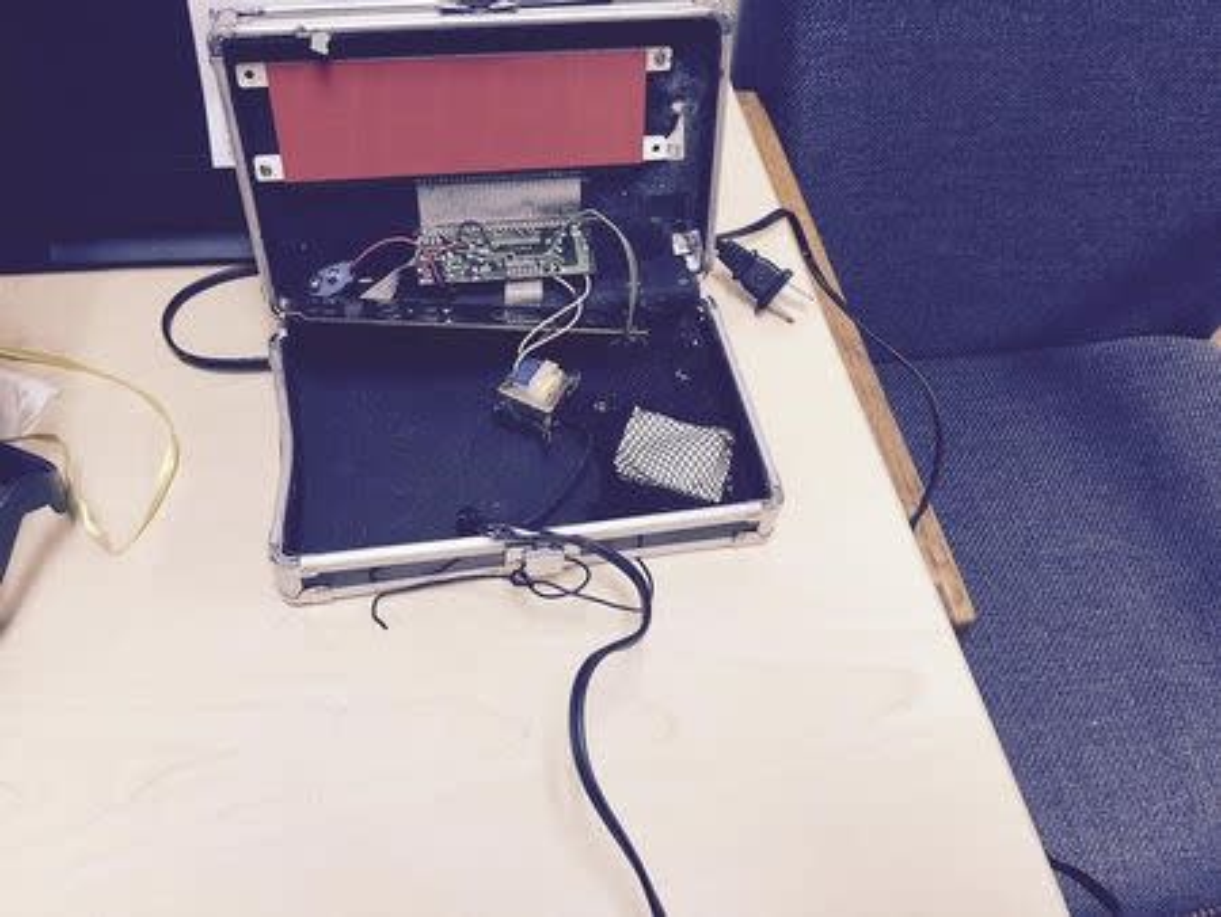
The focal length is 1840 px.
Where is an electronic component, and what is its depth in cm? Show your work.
Position in the image: (457, 115)
Edges: (278, 126), (647, 99)
Apparent size = √((647 - 278)² + (126 - 99)²) = 370 px
Physical size ≈ 15.6 cm
Distance = focal length · physical size / apparent size = 1840 · 15.6 / 370 = 77.6 cm
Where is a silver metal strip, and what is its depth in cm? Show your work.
Position in the image: (245, 183)
Edges: (218, 58), (272, 310)
Apparent size = √((272 - 218)² + (310 - 58)²) = 258 px
Physical size ≈ 10.9 cm
Distance = focal length · physical size / apparent size = 1840 · 10.9 / 258 = 77.7 cm
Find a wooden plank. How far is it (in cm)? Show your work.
Position in the image: (864, 375)
Edges: (750, 93), (967, 625)
Apparent size = √((967 - 750)² + (625 - 93)²) = 575 px
Physical size ≈ 27.2 cm
Distance = focal length · physical size / apparent size = 1840 · 27.2 / 575 = 87.0 cm
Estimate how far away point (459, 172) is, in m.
0.795
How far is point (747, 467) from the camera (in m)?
0.780
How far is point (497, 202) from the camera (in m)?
0.813
